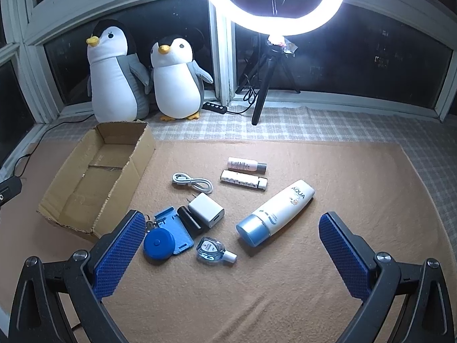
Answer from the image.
After a horizontal flip of the image, would the large white bottle at (281, 209) sit on the right side of the white charger?
=> no
If the column index for the white charger were accidentally copied from the large white bottle at (281, 209), would it be too large or too small, with columns numbered left to right?
=> too large
